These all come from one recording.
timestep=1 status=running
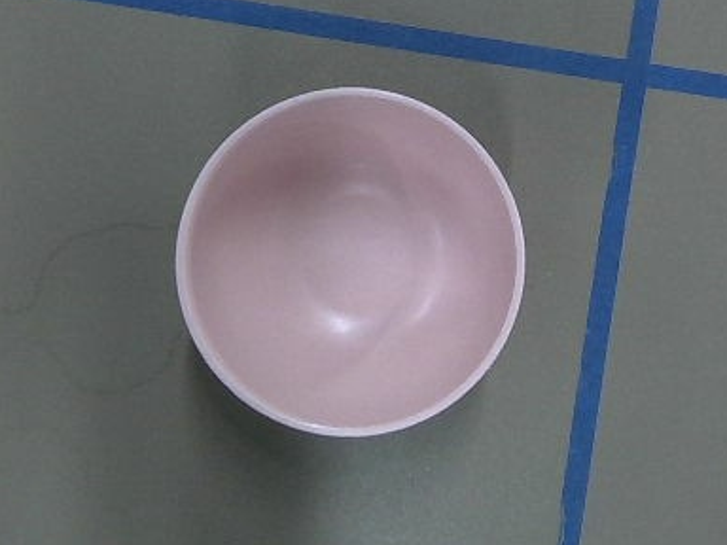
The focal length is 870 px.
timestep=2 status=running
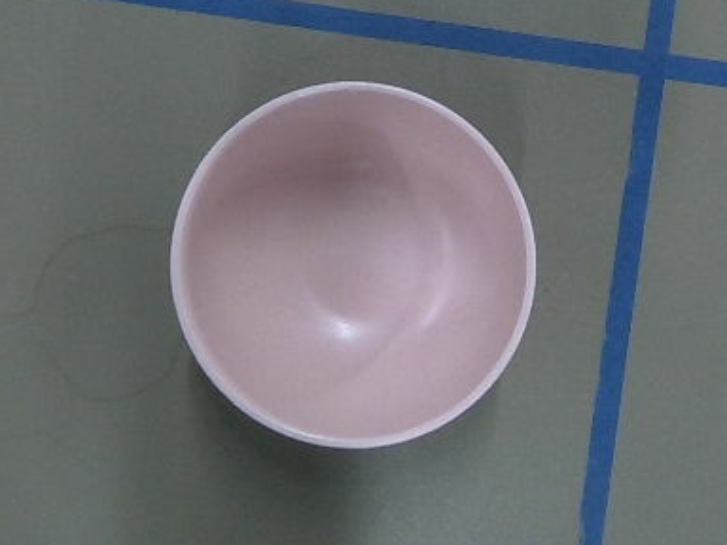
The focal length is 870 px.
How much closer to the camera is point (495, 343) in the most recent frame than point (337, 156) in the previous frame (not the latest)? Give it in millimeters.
50 mm

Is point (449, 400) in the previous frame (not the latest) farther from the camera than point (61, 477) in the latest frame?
No

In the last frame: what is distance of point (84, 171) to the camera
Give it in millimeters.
Approximately 354 mm

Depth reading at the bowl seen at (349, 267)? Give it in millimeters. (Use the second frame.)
Approximately 349 mm

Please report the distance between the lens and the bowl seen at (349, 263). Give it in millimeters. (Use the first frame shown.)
Approximately 364 mm

